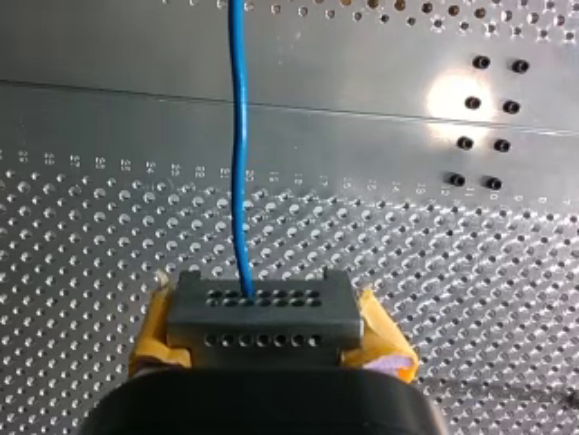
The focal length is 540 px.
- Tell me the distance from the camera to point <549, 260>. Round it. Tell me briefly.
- Roughly 48 cm from the viewpoint.
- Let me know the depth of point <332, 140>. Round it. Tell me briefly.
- Approximately 44 cm.
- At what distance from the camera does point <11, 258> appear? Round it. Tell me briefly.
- Roughly 44 cm.
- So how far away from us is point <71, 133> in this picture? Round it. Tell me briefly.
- Roughly 42 cm.
